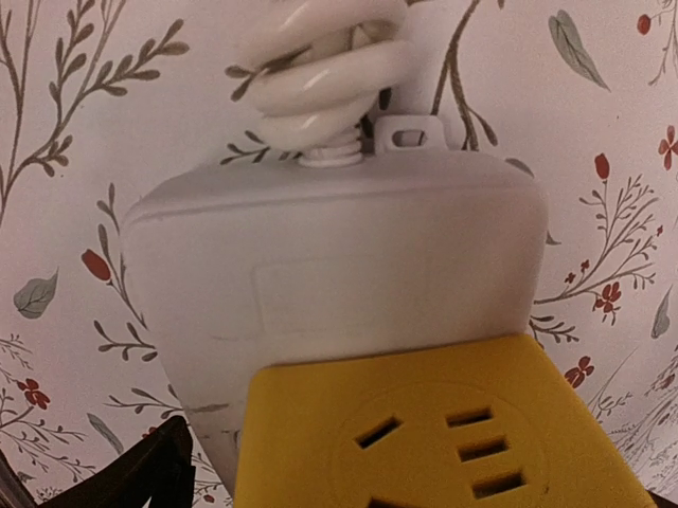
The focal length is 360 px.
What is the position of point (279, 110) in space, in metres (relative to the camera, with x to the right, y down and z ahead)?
(-0.011, -0.025, 0.061)

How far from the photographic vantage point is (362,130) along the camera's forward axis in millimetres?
78

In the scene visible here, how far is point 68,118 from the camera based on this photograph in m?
0.070

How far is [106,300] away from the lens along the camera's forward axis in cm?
9.1

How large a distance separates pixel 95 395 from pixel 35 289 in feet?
0.153

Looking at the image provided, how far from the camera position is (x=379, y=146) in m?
0.078

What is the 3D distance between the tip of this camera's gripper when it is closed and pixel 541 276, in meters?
0.075

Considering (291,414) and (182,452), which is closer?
(291,414)

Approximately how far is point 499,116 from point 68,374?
162 millimetres

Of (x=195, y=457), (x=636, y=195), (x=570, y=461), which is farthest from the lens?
(x=195, y=457)

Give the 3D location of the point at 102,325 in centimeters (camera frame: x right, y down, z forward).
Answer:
(-7.5, 2.3, 9.5)

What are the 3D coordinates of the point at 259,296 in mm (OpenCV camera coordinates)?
(-13, 7, 58)

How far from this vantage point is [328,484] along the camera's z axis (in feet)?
0.141

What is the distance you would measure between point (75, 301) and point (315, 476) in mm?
93

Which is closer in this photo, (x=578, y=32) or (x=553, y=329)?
(x=578, y=32)

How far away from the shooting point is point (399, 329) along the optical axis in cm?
6.4

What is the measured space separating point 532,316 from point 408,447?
7.7 cm

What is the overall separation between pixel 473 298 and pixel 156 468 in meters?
0.084

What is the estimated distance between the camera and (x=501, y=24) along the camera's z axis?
0.069 meters

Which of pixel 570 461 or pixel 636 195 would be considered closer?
pixel 570 461

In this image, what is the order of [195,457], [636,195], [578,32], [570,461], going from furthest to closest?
[195,457], [636,195], [578,32], [570,461]

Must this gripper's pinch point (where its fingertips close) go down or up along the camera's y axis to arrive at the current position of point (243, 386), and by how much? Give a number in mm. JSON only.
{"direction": "up", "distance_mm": 26}

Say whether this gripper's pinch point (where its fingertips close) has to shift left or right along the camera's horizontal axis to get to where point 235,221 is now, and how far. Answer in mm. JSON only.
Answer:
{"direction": "left", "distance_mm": 17}

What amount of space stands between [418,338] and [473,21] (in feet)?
0.235

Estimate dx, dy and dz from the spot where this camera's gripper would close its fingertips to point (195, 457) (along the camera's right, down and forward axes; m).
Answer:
(-0.060, 0.031, 0.030)

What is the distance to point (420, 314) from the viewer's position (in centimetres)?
6.3

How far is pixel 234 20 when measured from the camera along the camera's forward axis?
0.216ft
